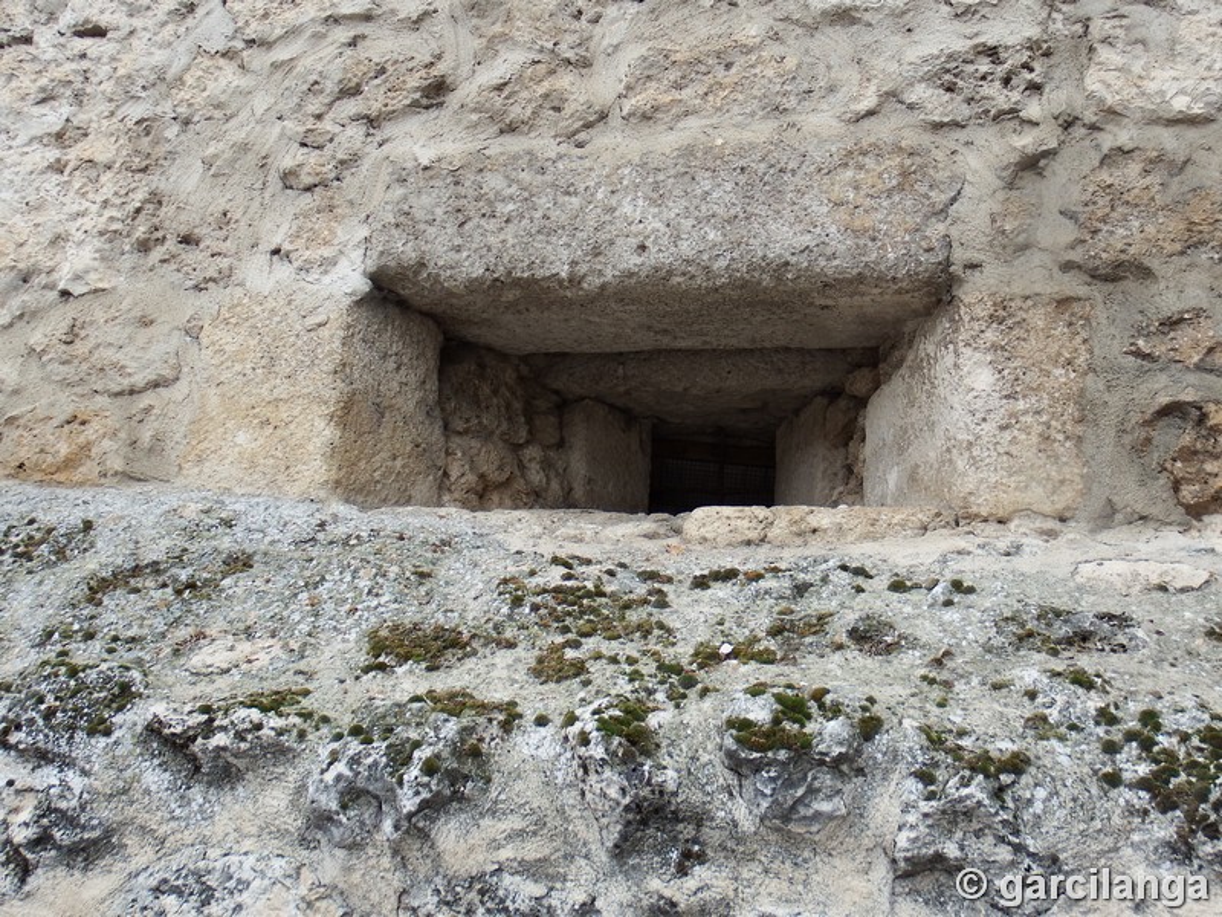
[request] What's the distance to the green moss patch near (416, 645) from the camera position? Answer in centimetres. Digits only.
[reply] 234
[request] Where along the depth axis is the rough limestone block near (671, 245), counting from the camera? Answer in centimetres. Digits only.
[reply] 273
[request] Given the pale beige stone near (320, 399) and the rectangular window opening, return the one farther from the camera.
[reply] rectangular window opening
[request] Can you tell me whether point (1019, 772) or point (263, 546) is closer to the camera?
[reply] point (1019, 772)
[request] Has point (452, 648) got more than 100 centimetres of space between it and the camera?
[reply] yes
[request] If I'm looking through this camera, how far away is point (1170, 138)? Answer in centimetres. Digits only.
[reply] 262
